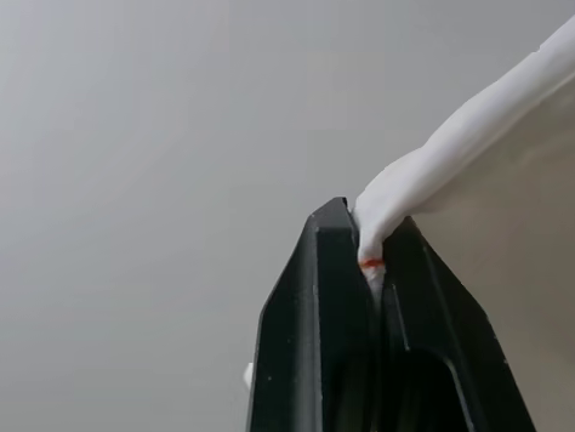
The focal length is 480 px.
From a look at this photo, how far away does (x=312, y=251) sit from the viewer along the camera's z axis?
75 millimetres

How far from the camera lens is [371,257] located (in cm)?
7.3

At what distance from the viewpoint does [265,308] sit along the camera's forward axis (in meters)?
0.070

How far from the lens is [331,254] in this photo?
73 mm

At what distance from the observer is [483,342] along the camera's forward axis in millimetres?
63

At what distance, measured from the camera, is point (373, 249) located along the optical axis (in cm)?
7.4

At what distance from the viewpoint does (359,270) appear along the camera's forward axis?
71 millimetres

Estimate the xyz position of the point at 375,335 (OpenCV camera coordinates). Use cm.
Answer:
(1.2, 1.6, 6.6)

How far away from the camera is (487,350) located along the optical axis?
0.207ft

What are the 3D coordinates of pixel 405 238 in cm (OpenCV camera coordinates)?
(1.8, 0.3, 7.5)

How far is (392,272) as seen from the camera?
6.9 cm

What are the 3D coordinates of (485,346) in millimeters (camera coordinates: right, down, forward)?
(26, 17, 63)
